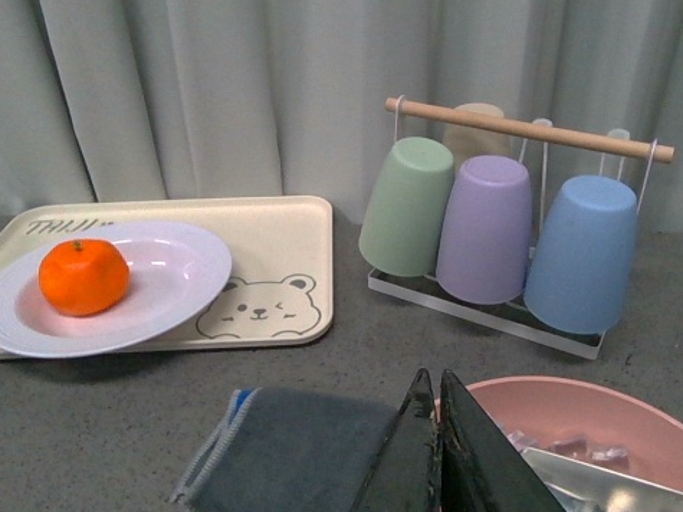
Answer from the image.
- pixel (483, 72)/pixel (624, 219) closer to camera: Pixel (624, 219).
- pixel (351, 291) depth value: 58.2 cm.
- pixel (52, 258) camera depth: 52.5 cm.
- depth to pixel (250, 30): 60.1 cm.
- pixel (75, 167) distance from viewpoint: 69.4 cm.
- pixel (71, 190) camera distance: 71.5 cm.
